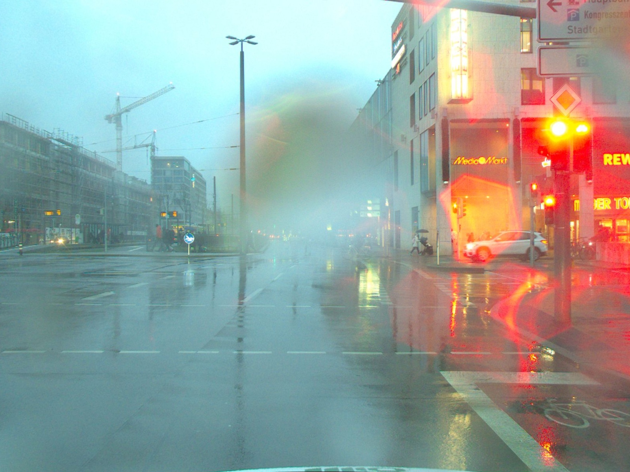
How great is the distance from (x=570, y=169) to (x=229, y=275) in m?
27.3

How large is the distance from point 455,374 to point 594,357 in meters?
2.16

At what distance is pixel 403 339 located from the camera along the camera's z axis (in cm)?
5609

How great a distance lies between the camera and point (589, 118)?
4490 centimetres

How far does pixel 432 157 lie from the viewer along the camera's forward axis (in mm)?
48430

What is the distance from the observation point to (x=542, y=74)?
417 inches

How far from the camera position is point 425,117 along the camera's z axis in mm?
49438

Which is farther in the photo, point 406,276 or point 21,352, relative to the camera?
point 406,276

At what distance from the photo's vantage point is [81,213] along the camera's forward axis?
80.1 metres

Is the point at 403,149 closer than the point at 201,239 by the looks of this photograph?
No

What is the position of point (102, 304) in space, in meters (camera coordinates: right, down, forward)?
(-4.21, 1.30, 12.64)

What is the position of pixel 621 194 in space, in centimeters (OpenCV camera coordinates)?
(2447, -313, 5054)

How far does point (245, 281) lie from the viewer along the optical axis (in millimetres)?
39900

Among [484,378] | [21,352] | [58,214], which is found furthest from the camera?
[58,214]

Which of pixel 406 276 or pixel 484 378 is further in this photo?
pixel 406 276

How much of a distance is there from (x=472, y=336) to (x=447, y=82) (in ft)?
14.1

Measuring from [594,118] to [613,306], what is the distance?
3704cm

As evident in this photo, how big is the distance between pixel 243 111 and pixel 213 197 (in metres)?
8.80

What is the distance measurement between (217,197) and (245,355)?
3243cm

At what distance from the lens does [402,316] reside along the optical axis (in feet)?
187

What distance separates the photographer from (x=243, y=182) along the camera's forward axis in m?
45.7

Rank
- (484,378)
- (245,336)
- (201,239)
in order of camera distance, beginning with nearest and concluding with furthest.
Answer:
(484,378), (245,336), (201,239)

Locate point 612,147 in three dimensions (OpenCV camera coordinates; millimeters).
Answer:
(22738, -6460, 48374)
